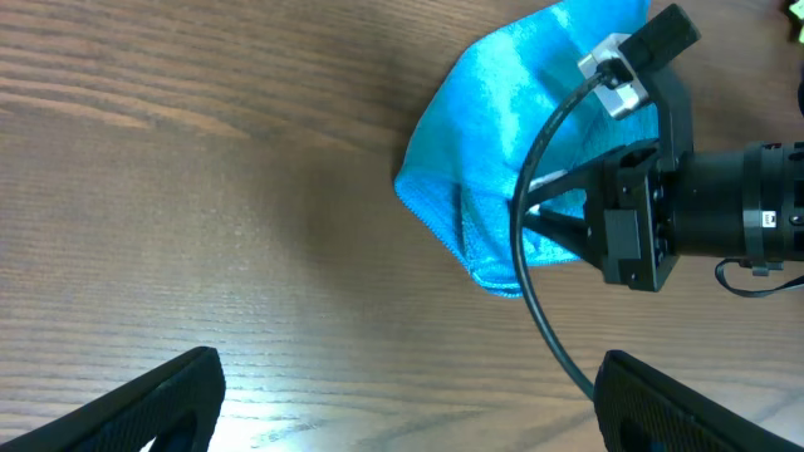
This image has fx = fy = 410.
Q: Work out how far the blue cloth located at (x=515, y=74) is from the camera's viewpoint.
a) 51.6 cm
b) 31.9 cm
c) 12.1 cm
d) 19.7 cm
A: b
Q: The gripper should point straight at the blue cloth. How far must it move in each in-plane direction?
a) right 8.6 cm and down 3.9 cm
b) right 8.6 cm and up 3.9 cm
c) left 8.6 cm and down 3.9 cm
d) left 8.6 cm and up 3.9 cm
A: b
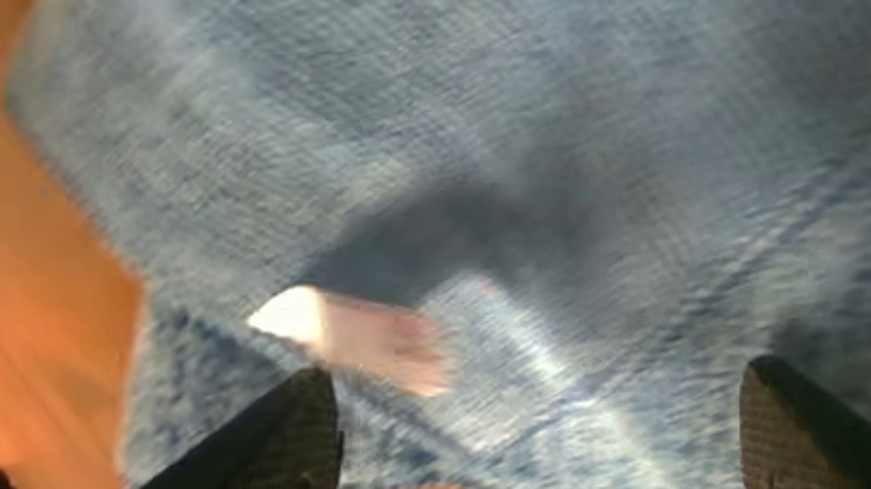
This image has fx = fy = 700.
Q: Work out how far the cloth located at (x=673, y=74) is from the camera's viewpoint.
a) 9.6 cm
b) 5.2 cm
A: a
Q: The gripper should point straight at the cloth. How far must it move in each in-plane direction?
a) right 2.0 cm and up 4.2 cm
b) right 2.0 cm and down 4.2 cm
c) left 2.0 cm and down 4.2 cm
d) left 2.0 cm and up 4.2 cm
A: a
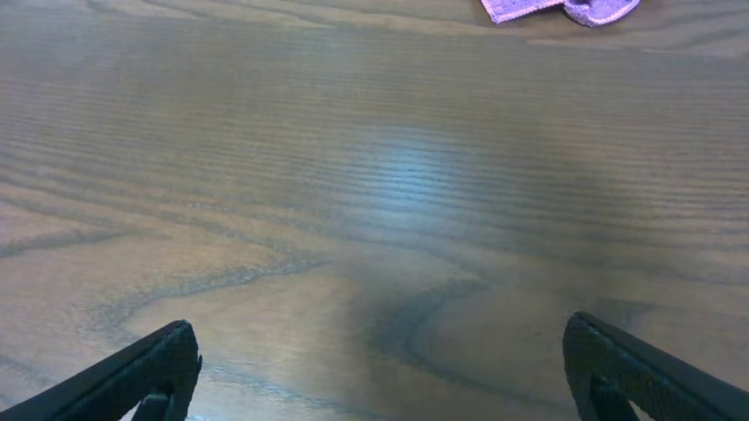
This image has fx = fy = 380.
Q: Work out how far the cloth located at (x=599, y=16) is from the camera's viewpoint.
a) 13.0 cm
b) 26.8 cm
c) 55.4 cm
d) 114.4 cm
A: b
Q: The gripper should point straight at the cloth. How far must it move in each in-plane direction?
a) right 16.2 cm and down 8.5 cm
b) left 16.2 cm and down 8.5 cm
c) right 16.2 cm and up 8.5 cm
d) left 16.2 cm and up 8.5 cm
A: c
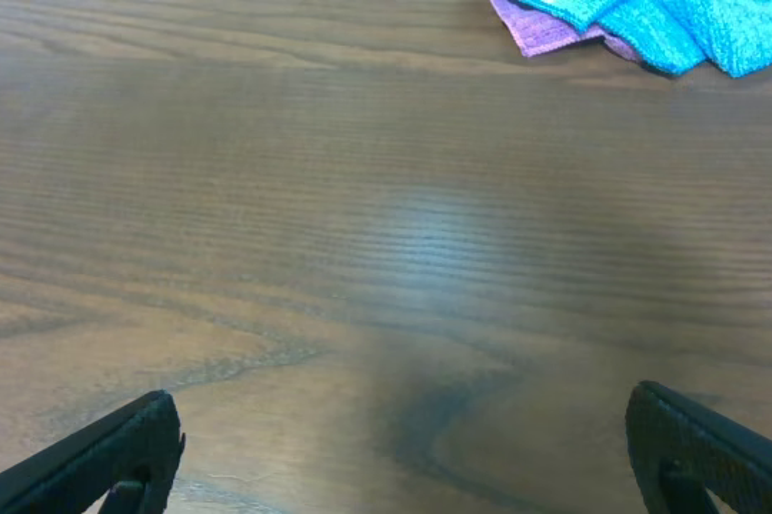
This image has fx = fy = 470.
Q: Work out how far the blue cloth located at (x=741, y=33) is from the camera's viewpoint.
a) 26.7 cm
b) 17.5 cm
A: a
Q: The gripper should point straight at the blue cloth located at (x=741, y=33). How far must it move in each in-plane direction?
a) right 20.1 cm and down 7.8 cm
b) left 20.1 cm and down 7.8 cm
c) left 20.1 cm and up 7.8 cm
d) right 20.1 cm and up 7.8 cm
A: d
